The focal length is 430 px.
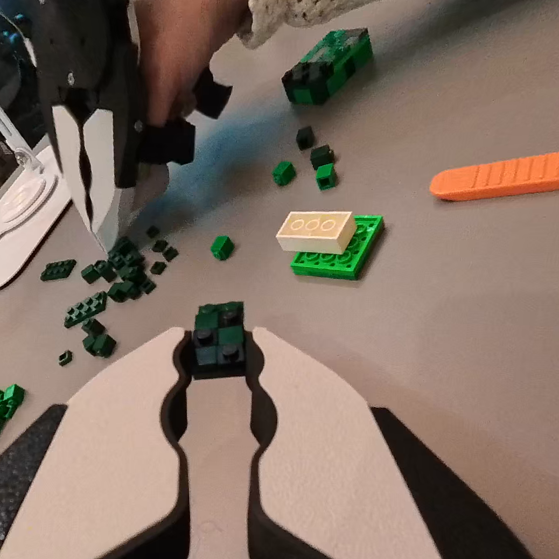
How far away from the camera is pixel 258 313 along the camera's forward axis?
21.0 centimetres

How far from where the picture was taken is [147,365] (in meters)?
0.102

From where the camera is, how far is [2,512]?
59mm

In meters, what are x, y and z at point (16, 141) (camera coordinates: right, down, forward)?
(-0.291, -0.148, 0.474)

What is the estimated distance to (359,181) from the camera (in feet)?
0.804

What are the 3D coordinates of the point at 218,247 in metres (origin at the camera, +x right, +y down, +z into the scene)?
(-0.036, -0.016, 0.244)

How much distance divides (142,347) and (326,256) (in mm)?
119

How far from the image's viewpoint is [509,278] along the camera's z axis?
173 mm

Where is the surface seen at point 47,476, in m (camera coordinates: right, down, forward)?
(-0.041, 0.035, 0.066)

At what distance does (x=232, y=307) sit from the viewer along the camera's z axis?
143 mm

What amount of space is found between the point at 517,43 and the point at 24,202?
0.412 meters

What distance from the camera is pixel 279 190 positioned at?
272mm

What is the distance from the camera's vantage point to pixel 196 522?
147 mm

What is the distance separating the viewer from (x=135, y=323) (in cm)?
24.3
